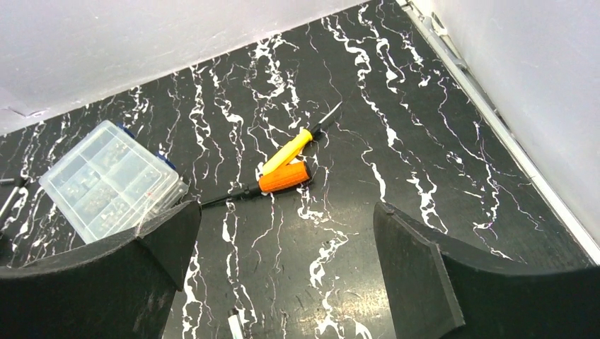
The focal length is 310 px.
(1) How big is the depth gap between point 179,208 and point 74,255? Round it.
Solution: 5 cm behind.
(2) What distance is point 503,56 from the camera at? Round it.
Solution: It's about 37 cm away.
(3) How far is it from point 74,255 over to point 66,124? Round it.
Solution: Around 65 cm.
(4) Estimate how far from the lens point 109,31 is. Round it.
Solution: Depth: 52 cm.
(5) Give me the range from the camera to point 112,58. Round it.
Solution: Roughly 56 cm from the viewpoint.
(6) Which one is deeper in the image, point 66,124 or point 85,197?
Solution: point 66,124
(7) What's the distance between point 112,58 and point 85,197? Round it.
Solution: Around 29 cm, point to point.
